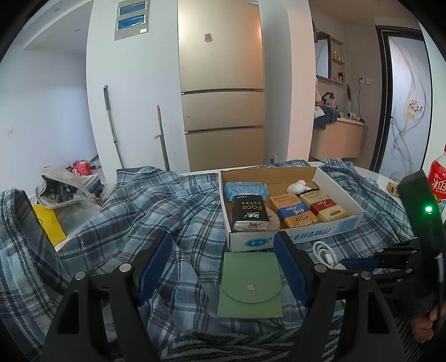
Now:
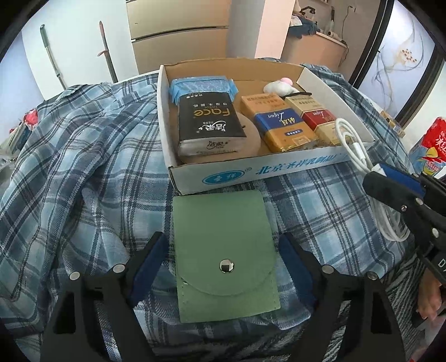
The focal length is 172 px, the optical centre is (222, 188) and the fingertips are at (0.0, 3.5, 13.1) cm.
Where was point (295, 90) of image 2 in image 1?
[308, 188]
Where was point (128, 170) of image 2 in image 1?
[198, 235]
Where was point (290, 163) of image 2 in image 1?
[296, 236]
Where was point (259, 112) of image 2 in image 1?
[280, 207]
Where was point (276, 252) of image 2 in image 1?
[282, 285]
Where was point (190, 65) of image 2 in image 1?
[238, 172]
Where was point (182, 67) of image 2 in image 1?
[232, 173]
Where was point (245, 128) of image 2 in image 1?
[271, 217]
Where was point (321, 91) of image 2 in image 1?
[328, 185]
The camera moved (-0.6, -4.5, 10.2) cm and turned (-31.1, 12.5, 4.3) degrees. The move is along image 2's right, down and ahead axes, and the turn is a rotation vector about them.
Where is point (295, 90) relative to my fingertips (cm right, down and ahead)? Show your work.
Same point in image 1: (308, 188)
Lens distortion: too large to triangulate
Depth by eye ≈ 19.7 cm
Right of the camera ≈ 10.3 cm
Down from the camera ≈ -13.7 cm
Offset = (right, down, depth) − fingertips = (10.3, -13.7, 19.7) − (0.0, 3.5, 13.1) = (10.3, -17.2, 6.6) cm
Between the fingers? no
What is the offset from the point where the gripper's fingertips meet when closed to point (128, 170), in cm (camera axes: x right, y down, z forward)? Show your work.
Same point in image 1: (198, 235)
Lens distortion: too large to triangulate
Depth by eye ≈ 14.1 cm
Right of the camera ≈ -8.7 cm
Down from the camera ≈ -1.6 cm
Offset = (right, down, depth) − fingertips = (-8.7, -1.6, 14.1) − (0.0, 3.5, 13.1) = (-8.7, -5.1, 1.0) cm
Between the fingers? no
